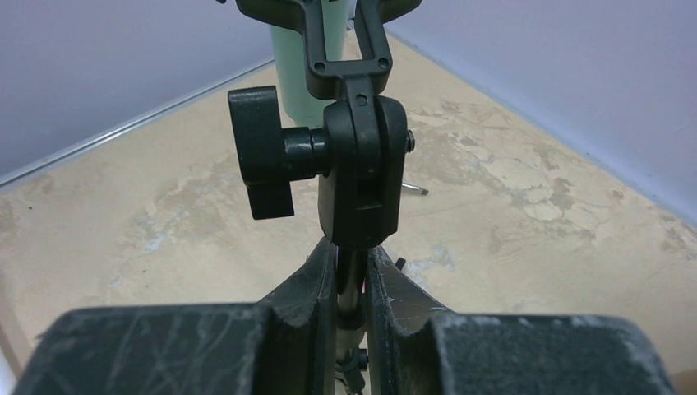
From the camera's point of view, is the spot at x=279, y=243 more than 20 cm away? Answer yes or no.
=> yes
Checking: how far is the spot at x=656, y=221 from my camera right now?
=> Maybe 40.1 cm.
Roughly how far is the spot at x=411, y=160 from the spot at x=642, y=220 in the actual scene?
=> Close to 27.0 cm.
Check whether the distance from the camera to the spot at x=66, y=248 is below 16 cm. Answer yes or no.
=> no
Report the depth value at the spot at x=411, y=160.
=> Maybe 42.5 cm.
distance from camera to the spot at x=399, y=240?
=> Close to 36.3 cm.
